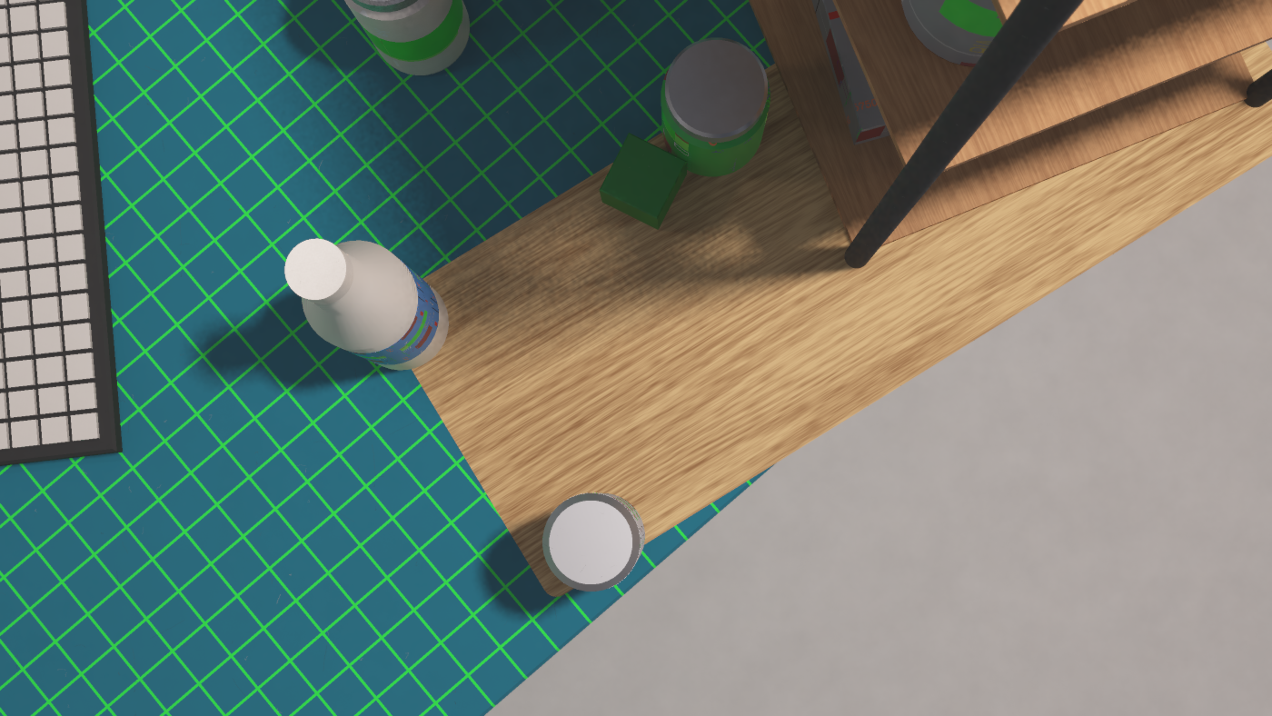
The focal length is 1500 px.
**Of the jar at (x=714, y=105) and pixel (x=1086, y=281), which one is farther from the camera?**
pixel (x=1086, y=281)

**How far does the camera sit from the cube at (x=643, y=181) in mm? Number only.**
922

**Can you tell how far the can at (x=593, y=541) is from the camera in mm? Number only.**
809

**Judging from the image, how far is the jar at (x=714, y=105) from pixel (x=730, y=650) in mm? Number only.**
1116

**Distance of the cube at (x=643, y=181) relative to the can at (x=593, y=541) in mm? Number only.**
237

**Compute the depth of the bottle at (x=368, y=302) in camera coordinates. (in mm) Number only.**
783

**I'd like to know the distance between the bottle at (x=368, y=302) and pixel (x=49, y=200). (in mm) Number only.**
298

